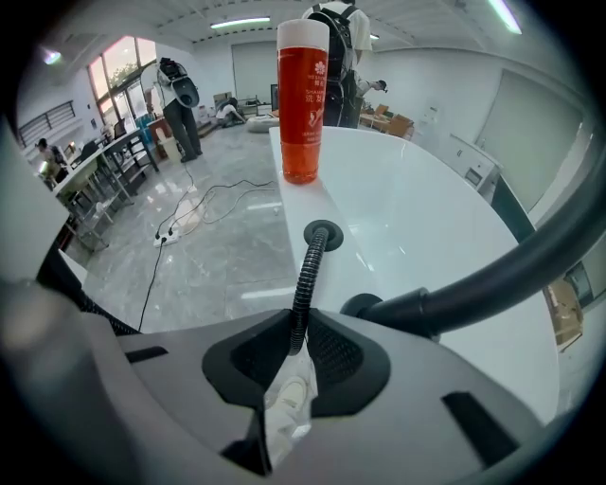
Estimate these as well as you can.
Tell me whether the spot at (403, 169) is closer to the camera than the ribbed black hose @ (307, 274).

No.

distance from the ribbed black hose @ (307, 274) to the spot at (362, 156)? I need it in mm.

700 mm.

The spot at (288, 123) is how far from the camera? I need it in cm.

15.0 cm.

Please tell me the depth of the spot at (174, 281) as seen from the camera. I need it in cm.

63.5 cm.

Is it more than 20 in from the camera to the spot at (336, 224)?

No.

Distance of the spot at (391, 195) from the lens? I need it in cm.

72.0 cm.

